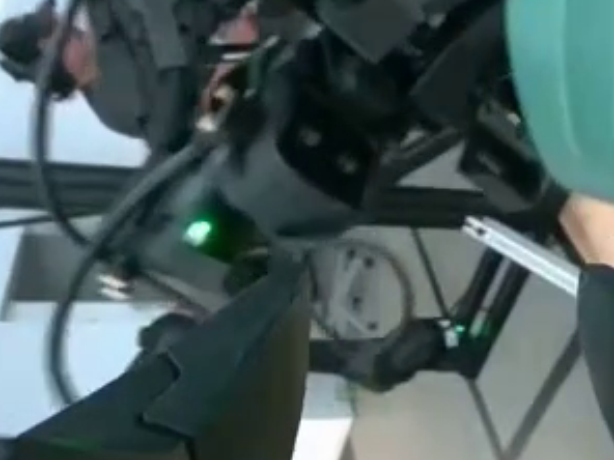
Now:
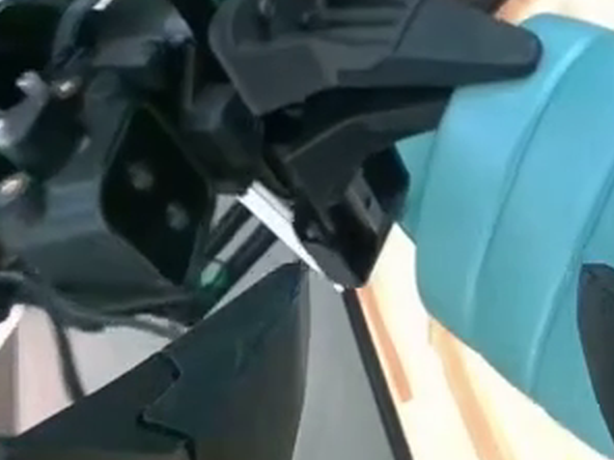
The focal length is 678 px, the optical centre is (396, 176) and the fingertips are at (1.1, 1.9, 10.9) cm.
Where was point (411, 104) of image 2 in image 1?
[487, 11]
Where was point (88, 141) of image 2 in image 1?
[269, 120]
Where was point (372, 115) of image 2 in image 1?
[464, 34]
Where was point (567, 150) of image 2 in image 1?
out of view
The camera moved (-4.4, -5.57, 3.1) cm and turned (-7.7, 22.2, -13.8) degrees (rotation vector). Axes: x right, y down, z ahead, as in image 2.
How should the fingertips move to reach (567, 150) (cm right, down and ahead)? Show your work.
Same point in image 1: out of view, so can't triangulate
Depth ≈ 15.3 cm
Right of the camera = (x − centre x) × depth / focal length = (567 − 396) × 15.3 / 678 = 3.9 cm
Down from the camera = (y − centre y) × depth / focal length = (150 − 176) × 15.3 / 678 = -0.6 cm
From the fingertips = (right, down, depth) − fingertips = (3.9, -0.6, 15.3) − (1.1, 1.9, 10.9) = (2.8, -2.5, 4.4) cm
If I closed now, would that point be between the fingertips? no
